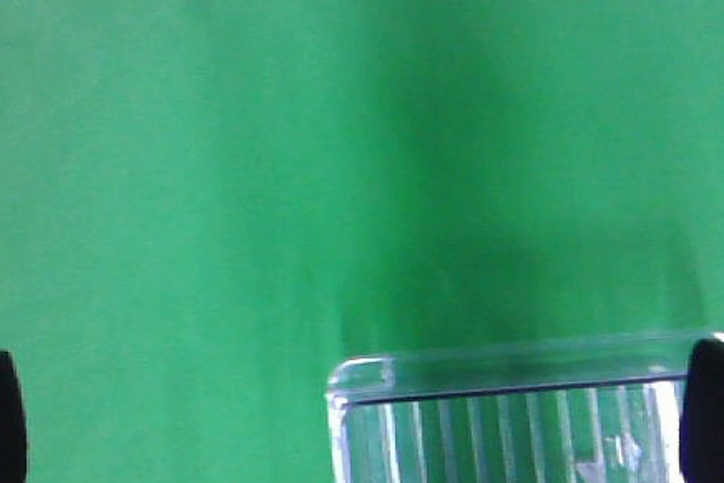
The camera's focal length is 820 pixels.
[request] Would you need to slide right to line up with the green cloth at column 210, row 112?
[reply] no
